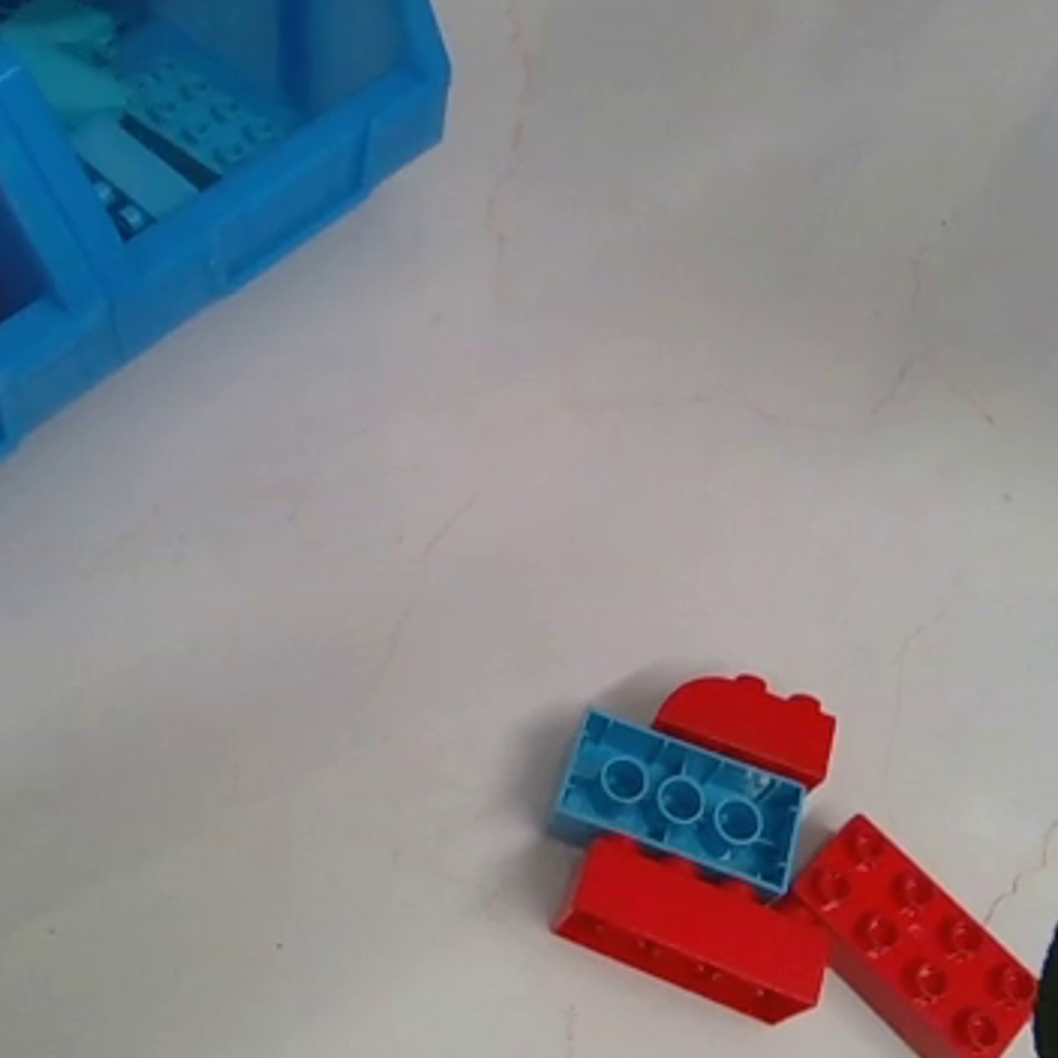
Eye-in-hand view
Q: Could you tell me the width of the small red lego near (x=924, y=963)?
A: Around 3.5 centimetres
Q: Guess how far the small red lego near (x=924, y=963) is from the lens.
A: Around 30.1 centimetres
